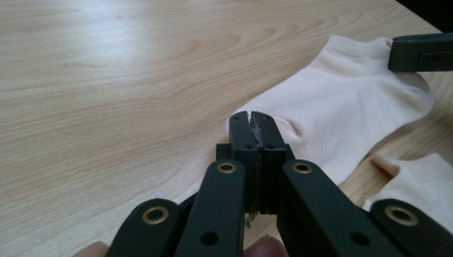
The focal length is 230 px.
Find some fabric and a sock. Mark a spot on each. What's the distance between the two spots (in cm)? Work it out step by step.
Fabric: at (420, 185), depth ≈ 15.3 cm
Sock: at (345, 101), depth ≈ 15.6 cm
Difference in the image plane ≈ 7.5 cm
Depth difference = 15.6 − 15.3 = 0.3 cm
Straight-line distance = √(difference in the image plane² + depth difference²) = √(7.5² + 0.3²) = 7.5 cm
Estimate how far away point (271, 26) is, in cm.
24.3
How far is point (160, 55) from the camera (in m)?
0.173
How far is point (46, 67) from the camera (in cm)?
14.0
